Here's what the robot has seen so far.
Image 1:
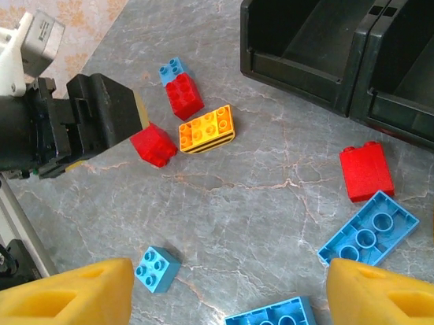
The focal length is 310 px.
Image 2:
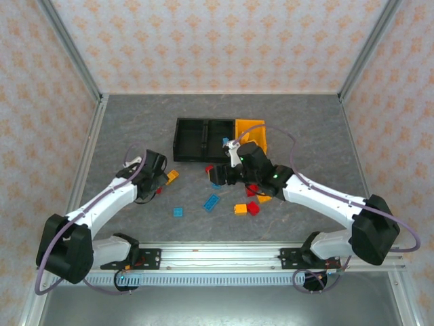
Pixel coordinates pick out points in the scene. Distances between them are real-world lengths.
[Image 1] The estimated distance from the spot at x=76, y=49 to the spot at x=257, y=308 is 0.581 m.
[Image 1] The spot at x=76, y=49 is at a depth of 0.600 m.
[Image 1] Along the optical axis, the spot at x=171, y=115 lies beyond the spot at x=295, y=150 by 0.103 m.
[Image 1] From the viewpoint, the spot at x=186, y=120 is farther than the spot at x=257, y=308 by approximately 0.140 m.
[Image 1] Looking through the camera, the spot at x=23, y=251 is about 0.429 m away.
